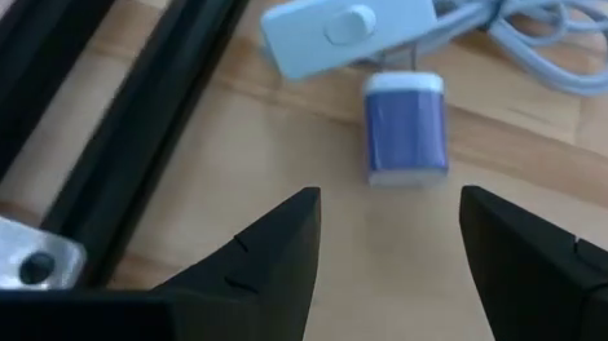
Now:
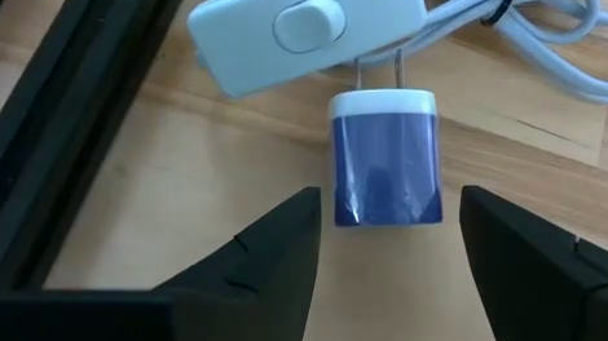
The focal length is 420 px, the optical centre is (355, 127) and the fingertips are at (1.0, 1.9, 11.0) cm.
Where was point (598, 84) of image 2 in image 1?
[571, 78]
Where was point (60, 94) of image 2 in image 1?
[158, 79]
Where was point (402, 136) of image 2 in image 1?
[418, 107]
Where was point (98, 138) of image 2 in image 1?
[182, 114]
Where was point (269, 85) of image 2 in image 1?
[319, 71]
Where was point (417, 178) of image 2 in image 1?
[429, 138]
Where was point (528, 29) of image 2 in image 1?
[514, 34]
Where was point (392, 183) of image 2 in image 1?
[410, 142]
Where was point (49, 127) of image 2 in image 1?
[151, 101]
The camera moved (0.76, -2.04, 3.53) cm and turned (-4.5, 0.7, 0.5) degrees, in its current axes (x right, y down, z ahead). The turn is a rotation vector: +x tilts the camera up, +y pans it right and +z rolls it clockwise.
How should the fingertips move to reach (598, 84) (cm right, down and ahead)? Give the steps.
In image 1: (571, 78)
Lens distortion: small
Corrected for the turn = (571, 78) rotated by (4.5, -0.7, -0.5) degrees = (567, 43)
Disparity in y = 43 − 84 = -41 px
Pixels from centre = 43 − 127 = -84 px
Depth = (focal length × move down − pixels from centre × move ahead) / disparity = (420 × (-2.04) − (-84) × 3.53) / (-41) = (-856.8 − (-296.52)) / (-41) = -560.28 / (-41) = 13.7 cm
Right of the camera = (x − centre x) × depth / focal length = (598 − 355) × 13.7 / 420 = 7.9 cm
Down from the camera = (y − centre y) × depth / focal length = (84 − 127) × 13.7 / 420 = -1.4 cm
From the fingertips = (right, down, depth) − fingertips = (7.9, -1.4, 13.7) − (1.0, 1.9, 11.0) = (6.9, -3.3, 2.7) cm
Would the fingertips close on that exact spot? no
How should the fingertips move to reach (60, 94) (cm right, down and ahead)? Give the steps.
In image 1: (158, 79)
Lens distortion: small
Corrected for the turn = (158, 79) rotated by (4.5, -0.7, -0.5) degrees = (149, 47)
Disparity in x = 149 − 60 = 89 px
Pixels from centre = 149 − 355 = -206 px
Depth = (focal length × move right − pixels from centre × move ahead) / disparity = (420 × 0.76 − (-206) × 3.53) / 89 = (319.2 − (-727.18)) / 89 = 1046.38 / 89 = 11.8 cm
Right of the camera = (x − centre x) × depth / focal length = (60 − 355) × 11.8 / 420 = -8.3 cm
Down from the camera = (y − centre y) × depth / focal length = (94 − 127) × 11.8 / 420 = -0.9 cm
From the fingertips = (right, down, depth) − fingertips = (-8.3, -0.9, 11.8) − (1.0, 1.9, 11.0) = (-9.3, -2.8, 0.8) cm
Would the fingertips close on that exact spot? no
